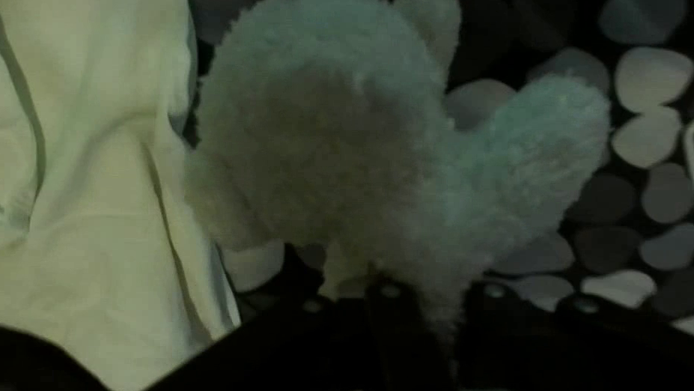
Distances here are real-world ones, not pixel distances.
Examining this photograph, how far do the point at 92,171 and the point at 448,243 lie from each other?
0.213 m

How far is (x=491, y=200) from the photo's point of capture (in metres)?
0.137

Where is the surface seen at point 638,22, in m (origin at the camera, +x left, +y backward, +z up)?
(-0.143, -0.284, 0.085)

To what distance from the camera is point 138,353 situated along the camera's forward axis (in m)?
0.291

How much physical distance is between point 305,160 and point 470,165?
4.1 cm

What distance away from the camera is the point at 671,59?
0.293 m

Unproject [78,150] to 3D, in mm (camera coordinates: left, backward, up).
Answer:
(138, -273, 23)

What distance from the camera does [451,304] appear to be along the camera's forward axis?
0.136m

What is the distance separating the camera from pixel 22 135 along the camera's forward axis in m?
0.273

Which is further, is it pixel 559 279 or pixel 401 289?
pixel 559 279

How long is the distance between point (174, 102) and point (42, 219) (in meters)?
0.098

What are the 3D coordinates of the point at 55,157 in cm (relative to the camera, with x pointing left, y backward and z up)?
(15.3, -27.9, 2.0)

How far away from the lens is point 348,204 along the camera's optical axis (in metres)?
0.142

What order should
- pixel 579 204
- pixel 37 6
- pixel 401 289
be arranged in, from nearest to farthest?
pixel 401 289 → pixel 37 6 → pixel 579 204

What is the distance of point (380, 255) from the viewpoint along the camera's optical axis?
0.472ft

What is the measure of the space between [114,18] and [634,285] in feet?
1.112

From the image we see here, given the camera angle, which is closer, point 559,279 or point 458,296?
point 458,296

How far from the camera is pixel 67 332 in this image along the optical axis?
294 mm

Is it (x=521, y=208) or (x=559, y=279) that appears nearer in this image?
(x=521, y=208)

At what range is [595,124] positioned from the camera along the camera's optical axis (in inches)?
5.31

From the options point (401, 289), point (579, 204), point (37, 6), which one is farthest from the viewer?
point (579, 204)

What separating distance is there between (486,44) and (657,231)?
161 mm

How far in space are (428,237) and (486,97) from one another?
175 millimetres
